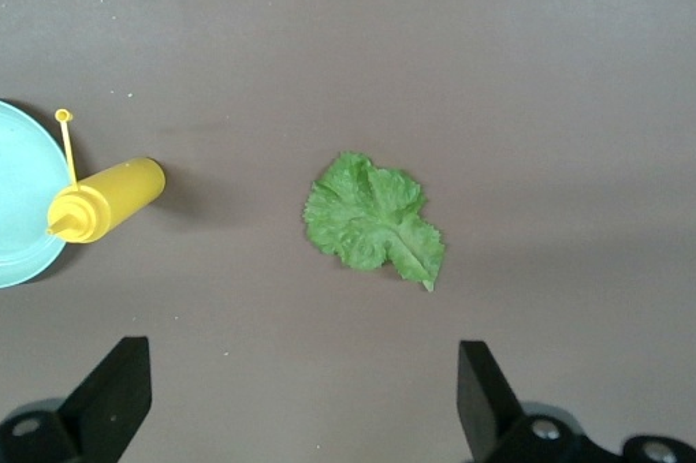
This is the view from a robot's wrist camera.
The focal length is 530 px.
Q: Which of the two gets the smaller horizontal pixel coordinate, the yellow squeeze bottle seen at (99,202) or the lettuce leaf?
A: the yellow squeeze bottle
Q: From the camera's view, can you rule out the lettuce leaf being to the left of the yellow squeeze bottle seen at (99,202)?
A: yes
